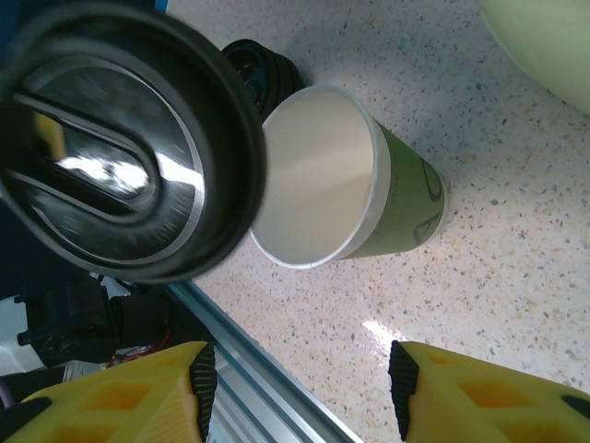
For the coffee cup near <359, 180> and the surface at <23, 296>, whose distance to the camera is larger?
surface at <23, 296>

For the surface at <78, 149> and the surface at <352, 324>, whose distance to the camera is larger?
surface at <352, 324>

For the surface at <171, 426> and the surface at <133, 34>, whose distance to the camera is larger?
surface at <133, 34>

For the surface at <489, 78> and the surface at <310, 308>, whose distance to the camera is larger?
surface at <310, 308>

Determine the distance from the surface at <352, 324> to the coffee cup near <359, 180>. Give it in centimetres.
10.9

